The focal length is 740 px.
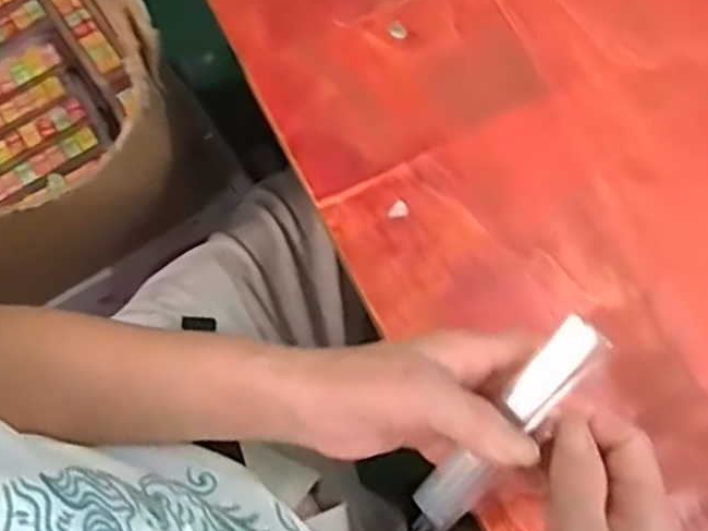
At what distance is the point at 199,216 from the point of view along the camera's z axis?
2.791 ft

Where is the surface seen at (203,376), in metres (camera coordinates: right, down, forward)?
(-0.073, 0.053, 0.359)

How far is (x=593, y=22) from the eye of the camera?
1.682ft

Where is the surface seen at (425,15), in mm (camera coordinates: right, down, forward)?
(50, -176, 512)

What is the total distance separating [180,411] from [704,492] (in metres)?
0.29

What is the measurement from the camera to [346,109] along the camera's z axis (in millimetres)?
490

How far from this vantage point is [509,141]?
0.48 m

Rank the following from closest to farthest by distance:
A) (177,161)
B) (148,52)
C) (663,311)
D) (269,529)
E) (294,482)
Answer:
(269,529)
(294,482)
(663,311)
(148,52)
(177,161)

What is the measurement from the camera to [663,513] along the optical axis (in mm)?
322

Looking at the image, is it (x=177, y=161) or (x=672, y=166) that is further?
(x=177, y=161)

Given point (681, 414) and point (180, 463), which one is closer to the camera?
point (180, 463)

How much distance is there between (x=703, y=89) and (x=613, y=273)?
141mm

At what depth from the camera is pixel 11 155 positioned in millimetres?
732

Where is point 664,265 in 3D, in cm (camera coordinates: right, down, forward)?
(19.2, -0.1, 47.3)

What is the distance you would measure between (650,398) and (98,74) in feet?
2.08

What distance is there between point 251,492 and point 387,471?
0.20m

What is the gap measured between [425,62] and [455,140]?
6.2 cm

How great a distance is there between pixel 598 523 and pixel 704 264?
0.731 ft

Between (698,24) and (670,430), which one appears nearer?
(670,430)

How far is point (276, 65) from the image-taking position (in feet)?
1.62

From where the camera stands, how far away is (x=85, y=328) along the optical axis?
0.37 m

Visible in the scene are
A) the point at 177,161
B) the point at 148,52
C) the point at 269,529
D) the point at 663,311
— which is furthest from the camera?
the point at 177,161

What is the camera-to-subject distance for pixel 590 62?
0.50m
